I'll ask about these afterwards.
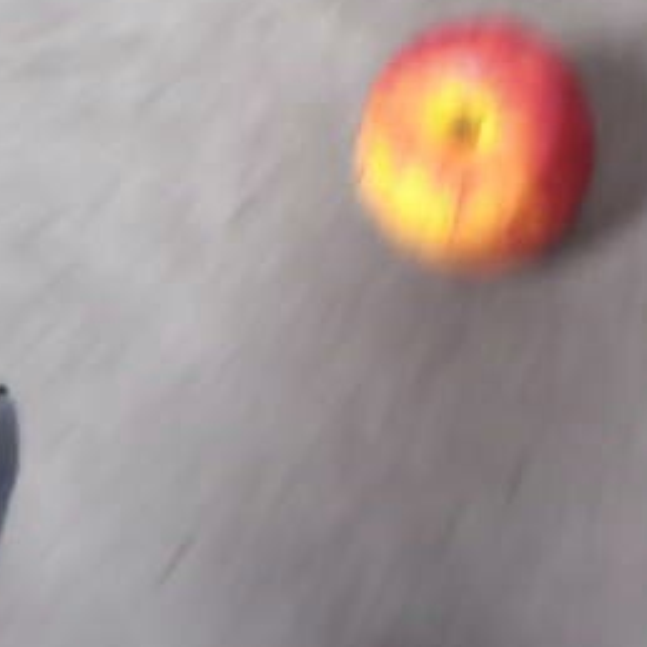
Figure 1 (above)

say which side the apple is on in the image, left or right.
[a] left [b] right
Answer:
[b] right
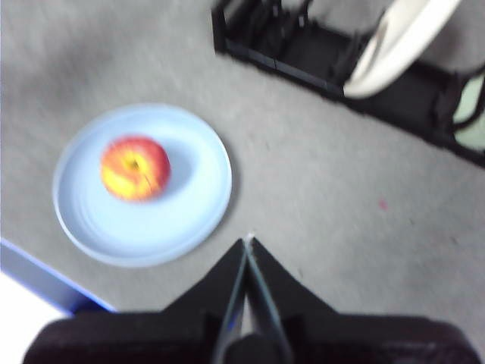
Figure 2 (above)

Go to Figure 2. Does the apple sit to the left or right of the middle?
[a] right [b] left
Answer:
[b] left
